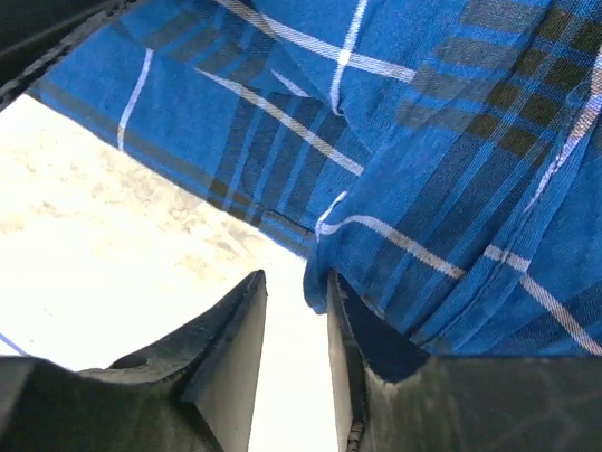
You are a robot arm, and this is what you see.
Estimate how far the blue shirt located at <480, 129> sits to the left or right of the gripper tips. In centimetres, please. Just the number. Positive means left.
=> -5.2
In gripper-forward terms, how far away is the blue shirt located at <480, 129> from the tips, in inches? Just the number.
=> 0.6
